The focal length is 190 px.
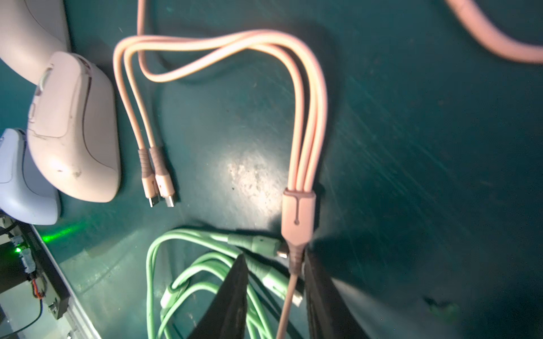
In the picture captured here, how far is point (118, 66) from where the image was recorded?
0.391 ft

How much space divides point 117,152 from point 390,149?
18.7 cm

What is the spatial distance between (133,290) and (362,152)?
0.774 feet

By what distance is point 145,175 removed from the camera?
0.131 meters

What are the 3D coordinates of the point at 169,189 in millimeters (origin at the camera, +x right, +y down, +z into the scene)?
(-69, 19, 129)

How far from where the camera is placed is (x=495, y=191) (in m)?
0.063

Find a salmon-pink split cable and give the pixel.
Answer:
(297, 210)

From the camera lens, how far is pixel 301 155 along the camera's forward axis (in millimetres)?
82

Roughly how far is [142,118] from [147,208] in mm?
66

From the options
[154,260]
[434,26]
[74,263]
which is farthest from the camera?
[74,263]

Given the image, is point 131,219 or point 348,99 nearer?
point 348,99

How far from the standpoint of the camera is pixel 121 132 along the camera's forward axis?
150mm

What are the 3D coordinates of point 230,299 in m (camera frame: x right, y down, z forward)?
(-0.015, 0.046, 0.066)

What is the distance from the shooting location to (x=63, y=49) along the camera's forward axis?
0.153 meters

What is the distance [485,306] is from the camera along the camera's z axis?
0.228 feet

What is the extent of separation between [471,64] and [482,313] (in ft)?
0.273

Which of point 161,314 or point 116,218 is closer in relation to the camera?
point 161,314

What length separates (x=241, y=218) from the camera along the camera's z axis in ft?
0.362
